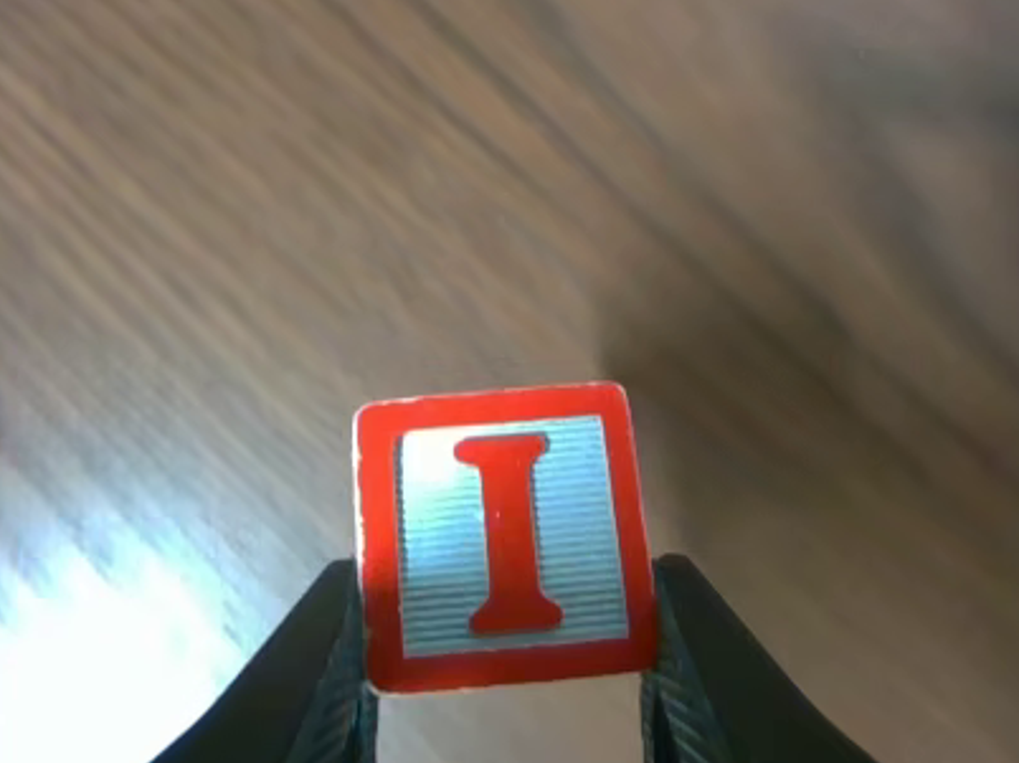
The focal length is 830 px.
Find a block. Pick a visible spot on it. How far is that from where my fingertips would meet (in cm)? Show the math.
Where the fingertips would meet: pixel (495, 623), depth ≈ 9.5 cm
Block: pixel (500, 523), depth ≈ 8.7 cm
Ahead = object depth - fingertip depth = 8.7 - 9.5 = -0.8 cm
Right of the fingertips ≈ 0.1 cm
Down from the fingertips ≈ -1.3 cm
Distance = √(ahead² + right² + down²) = √((-0.8)² + 0.1² + (-1.3)²) = 1.5 cm
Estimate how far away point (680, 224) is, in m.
0.17
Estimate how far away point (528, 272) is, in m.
0.17
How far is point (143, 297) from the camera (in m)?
0.17
